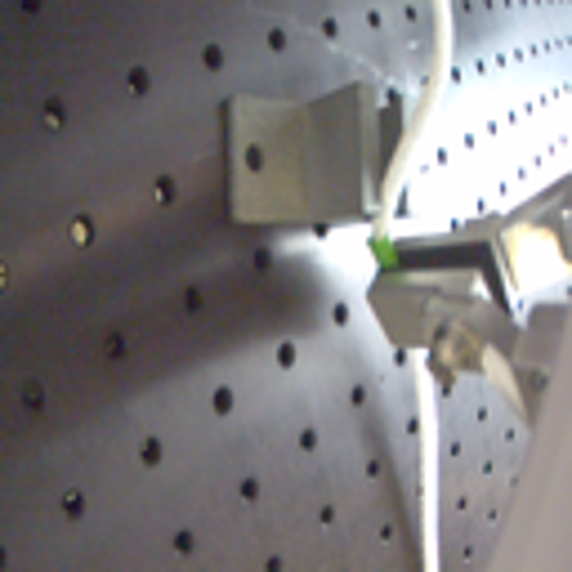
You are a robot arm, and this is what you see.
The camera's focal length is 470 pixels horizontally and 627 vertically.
The fixture at (301, 158) appears at a camera distance of 148 mm.
The z-distance from the camera to pixel (225, 265) is 138 mm.
In camera coordinates, pixel (194, 498) has a depth of 133 mm.
The estimated depth of pixel (230, 377) from the camera is 139 mm.
Looking through the camera, pixel (413, 234) is about 186 mm away.
Pixel (239, 24) has a depth from the camera of 138 mm.
From the viewpoint of this photo, pixel (408, 382) is 185 mm away.
The picture puts pixel (283, 96) at a depth of 148 mm.
